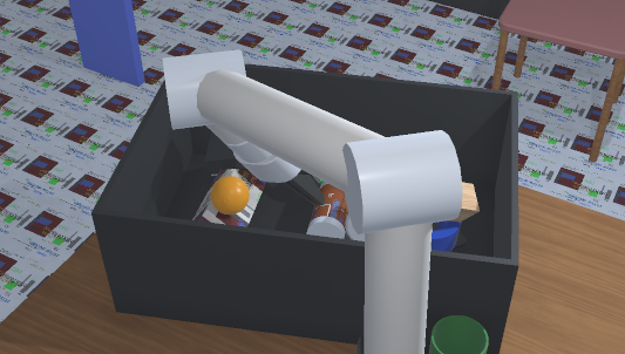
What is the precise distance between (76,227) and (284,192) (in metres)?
1.33

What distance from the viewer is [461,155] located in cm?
151.3

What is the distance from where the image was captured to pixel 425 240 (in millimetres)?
651

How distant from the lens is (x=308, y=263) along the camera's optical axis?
1.19 metres

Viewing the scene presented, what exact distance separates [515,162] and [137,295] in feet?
2.02

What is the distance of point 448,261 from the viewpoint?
1139 mm

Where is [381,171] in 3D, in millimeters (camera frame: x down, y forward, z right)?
(-4, 605, 50)

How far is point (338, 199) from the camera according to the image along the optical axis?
1.40m

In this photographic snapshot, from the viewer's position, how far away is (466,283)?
116.1cm

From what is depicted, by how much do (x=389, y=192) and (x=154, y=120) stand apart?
850mm

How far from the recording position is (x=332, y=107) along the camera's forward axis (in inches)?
58.81

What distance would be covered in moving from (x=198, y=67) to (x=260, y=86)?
0.251 ft

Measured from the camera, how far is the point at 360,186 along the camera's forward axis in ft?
1.97

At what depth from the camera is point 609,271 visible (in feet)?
4.59

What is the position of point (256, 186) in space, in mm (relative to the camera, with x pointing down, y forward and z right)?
(17, 1450, -97)

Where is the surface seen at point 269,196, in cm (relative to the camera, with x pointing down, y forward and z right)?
(3.5, 154.1, -7.9)
